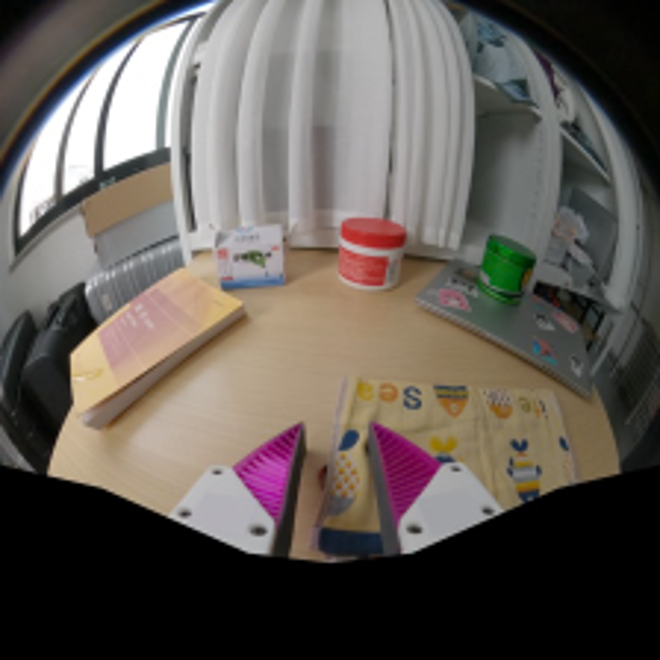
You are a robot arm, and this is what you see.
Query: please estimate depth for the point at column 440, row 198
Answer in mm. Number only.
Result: 352
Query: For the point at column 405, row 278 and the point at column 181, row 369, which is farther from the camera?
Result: point at column 405, row 278
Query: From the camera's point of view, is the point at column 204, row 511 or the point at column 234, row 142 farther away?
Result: point at column 234, row 142
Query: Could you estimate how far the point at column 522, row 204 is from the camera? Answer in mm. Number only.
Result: 446
